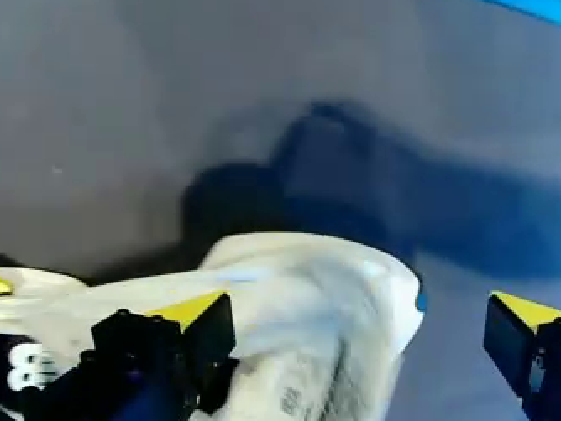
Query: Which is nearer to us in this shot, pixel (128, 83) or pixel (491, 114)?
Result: Looks like pixel (128, 83).
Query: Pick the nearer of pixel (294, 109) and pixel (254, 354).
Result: Pixel (254, 354) is the nearer one.
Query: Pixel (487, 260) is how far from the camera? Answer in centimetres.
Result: Pixel (487, 260) sits about 25.7 cm away.
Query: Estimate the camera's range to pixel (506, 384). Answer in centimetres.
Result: Approximately 26.2 cm.
